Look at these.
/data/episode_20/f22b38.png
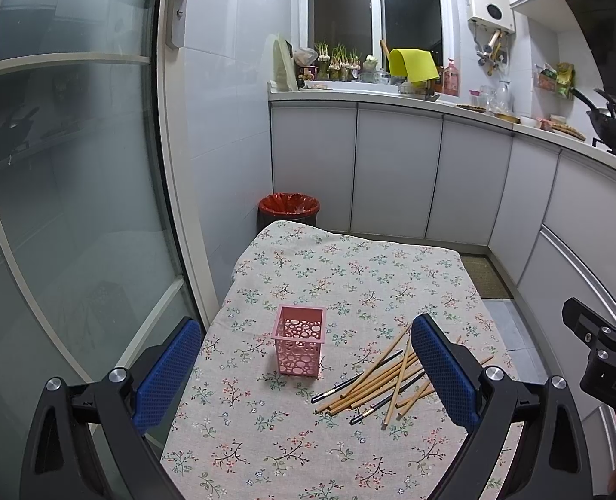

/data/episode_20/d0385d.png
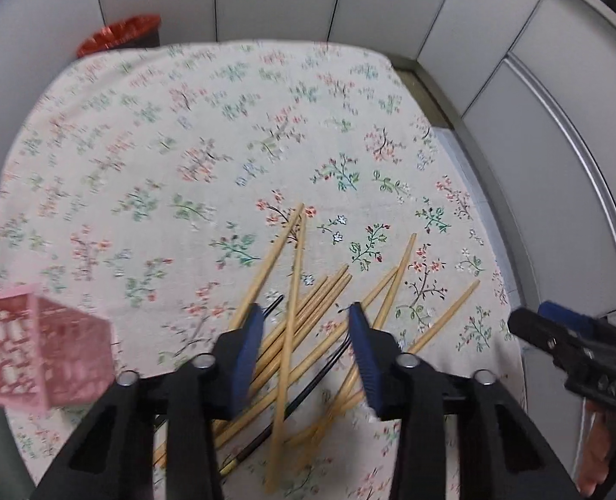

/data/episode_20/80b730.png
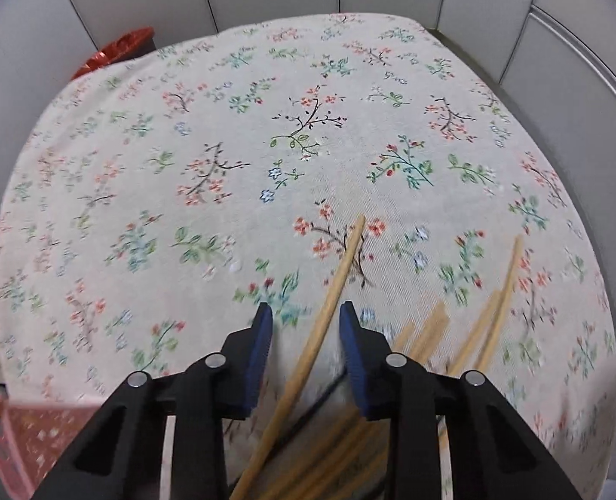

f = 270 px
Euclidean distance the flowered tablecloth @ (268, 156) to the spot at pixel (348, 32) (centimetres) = 22
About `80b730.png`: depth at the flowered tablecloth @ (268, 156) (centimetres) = 18
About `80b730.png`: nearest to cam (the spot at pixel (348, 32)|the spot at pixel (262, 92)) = spot at pixel (262, 92)
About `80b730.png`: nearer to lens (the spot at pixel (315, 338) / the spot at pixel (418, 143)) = spot at pixel (315, 338)
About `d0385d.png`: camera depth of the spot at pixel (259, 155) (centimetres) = 25
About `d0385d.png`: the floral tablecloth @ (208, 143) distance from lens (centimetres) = 24
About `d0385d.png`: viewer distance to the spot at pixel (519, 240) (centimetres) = 58
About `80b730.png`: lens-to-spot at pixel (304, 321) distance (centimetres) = 14
